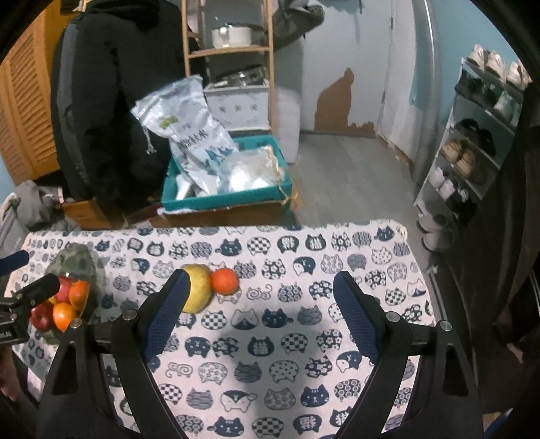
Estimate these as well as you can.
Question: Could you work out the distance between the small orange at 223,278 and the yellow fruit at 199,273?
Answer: 4 cm

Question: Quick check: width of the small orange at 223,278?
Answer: 4 cm

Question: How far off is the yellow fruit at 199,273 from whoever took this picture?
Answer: 29 cm

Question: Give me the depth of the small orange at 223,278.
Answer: 31 cm

